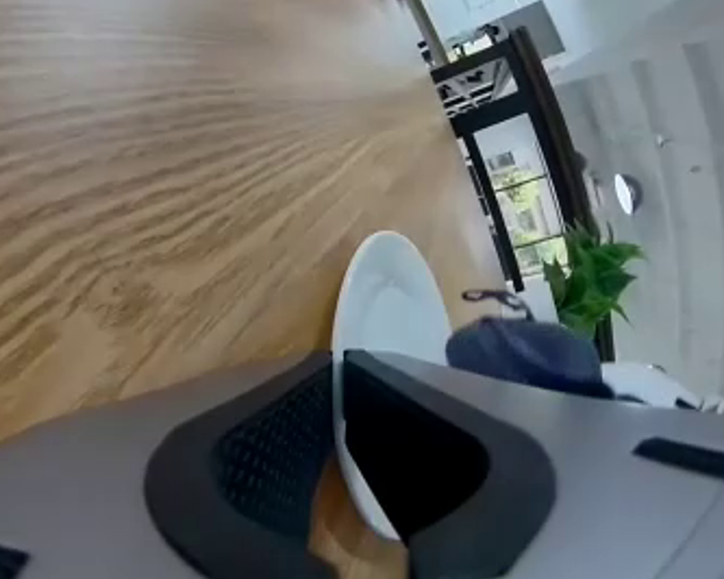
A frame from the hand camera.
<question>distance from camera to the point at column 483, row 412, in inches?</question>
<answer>3.1 in</answer>
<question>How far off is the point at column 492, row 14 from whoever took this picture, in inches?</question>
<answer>132.0 in</answer>
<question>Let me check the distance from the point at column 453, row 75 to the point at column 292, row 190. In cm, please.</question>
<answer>82.3 cm</answer>
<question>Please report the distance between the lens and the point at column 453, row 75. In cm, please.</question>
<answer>72.0 cm</answer>
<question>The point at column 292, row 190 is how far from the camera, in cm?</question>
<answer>12.8 cm</answer>
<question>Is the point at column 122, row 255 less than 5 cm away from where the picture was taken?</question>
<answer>no</answer>
